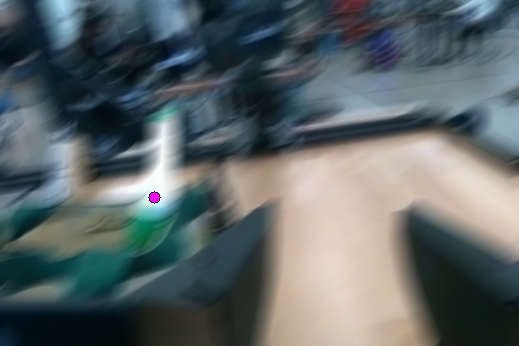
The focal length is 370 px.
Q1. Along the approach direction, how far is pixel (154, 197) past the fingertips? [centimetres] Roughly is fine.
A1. About 11 centimetres along the axis.

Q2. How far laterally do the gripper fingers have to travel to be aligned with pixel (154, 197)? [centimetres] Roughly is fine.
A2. About 10 centimetres to the left, I think.

